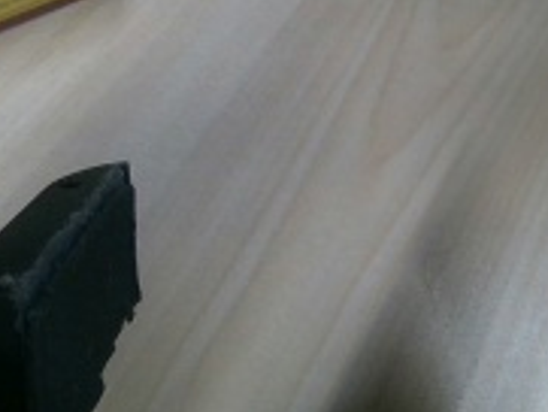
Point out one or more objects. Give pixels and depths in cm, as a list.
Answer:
- light wooden bench (392, 104): 15.7 cm

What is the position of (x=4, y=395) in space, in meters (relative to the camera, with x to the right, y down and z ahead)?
(-0.027, 0.019, 0.068)

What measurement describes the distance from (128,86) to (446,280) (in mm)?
84

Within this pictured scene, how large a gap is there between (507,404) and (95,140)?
10.3 centimetres

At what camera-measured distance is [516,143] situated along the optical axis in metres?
0.15

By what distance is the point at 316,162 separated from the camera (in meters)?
0.15

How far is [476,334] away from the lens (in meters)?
0.14

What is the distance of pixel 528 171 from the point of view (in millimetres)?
153

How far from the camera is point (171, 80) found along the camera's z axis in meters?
0.15

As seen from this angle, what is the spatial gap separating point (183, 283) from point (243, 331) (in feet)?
0.05

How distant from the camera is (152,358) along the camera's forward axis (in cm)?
13.0

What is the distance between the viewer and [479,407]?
130 millimetres

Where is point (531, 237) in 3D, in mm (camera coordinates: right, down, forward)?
(58, 7, 146)

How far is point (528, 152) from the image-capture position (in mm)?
154

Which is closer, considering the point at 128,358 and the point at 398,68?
the point at 128,358

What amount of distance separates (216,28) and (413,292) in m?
0.08

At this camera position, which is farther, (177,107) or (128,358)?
(177,107)
